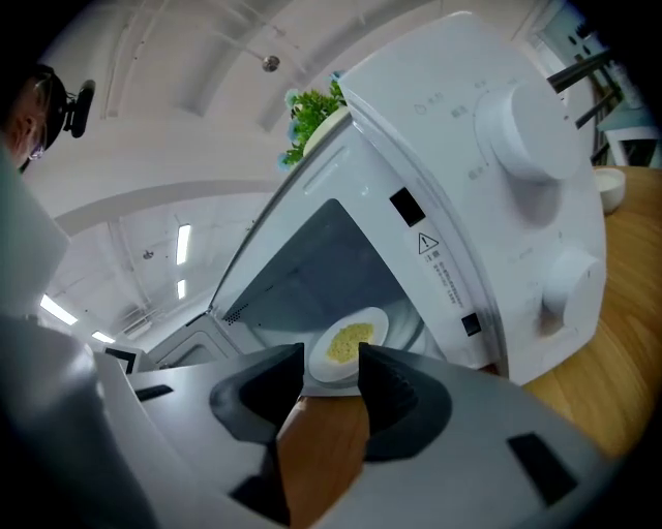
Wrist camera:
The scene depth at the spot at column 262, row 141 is 214.4 cm.
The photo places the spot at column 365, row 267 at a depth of 36.8 cm.
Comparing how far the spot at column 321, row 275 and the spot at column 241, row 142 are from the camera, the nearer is the spot at column 321, row 275.
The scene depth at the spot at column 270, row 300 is 34.3 cm.
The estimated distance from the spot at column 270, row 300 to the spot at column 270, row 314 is 3.4 cm.
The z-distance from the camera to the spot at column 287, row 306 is 37.7 cm.
